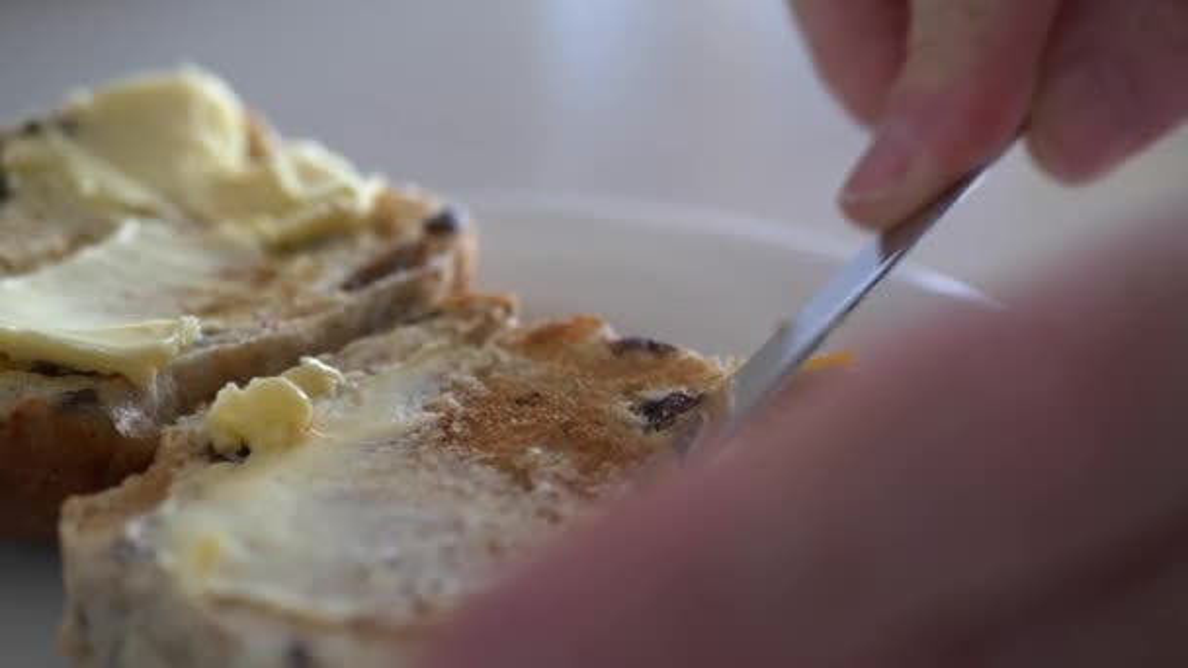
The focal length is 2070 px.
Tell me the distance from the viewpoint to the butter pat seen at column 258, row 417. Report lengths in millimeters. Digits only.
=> 270
